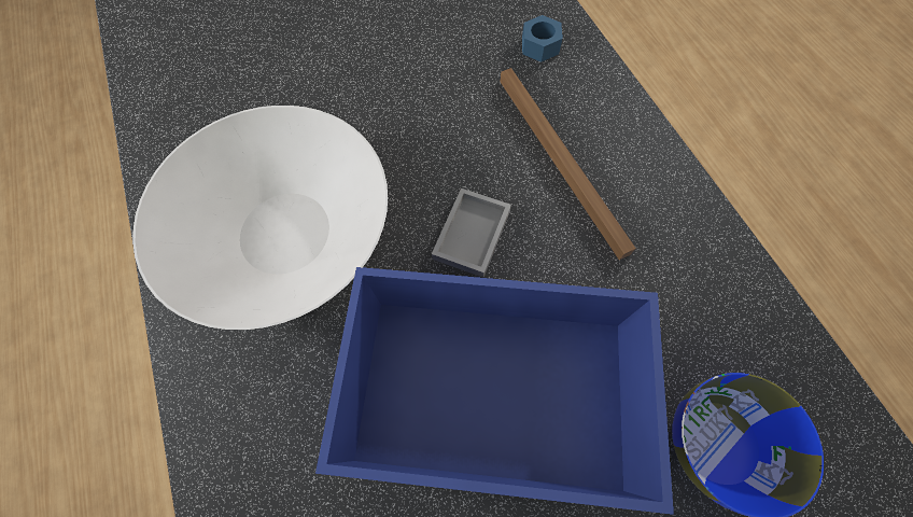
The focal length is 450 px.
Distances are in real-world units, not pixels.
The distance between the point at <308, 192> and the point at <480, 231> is 0.16 metres.
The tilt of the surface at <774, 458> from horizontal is 54 degrees.
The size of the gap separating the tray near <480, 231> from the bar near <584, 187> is 0.06 metres.
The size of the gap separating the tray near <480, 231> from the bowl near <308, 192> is 0.05 metres.
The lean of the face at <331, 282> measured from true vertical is 49 degrees.
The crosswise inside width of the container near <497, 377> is 0.12 metres.
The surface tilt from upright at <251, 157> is 52 degrees.
